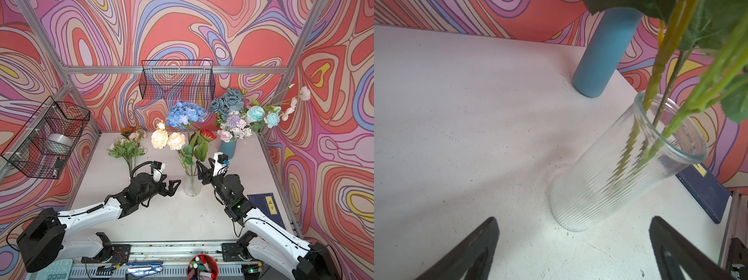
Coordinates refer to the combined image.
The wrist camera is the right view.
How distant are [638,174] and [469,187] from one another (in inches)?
8.60

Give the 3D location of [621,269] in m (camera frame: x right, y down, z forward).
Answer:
(0.094, 0.184, 0.234)

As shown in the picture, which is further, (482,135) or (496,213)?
(482,135)

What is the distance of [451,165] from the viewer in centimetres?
23.6

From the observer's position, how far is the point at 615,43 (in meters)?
0.336

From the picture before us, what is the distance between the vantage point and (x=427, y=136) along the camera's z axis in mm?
248

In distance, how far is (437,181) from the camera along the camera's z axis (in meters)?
0.221

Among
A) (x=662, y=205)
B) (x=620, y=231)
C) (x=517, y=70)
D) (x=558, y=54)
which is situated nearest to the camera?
(x=620, y=231)

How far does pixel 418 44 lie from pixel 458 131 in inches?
8.56

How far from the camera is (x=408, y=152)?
22.8 centimetres

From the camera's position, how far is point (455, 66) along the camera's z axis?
1.115 feet

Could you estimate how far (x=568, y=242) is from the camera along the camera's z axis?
0.758 ft

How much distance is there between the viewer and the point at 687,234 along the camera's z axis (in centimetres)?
30.7

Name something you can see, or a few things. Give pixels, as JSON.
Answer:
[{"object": "clear ribbed glass vase", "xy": [603, 184]}]

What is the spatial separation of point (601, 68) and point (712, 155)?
0.484 m

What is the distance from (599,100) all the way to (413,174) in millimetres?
417

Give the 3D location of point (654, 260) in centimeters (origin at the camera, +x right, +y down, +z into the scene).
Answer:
(16.0, 19.1, 25.6)

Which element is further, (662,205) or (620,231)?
(662,205)
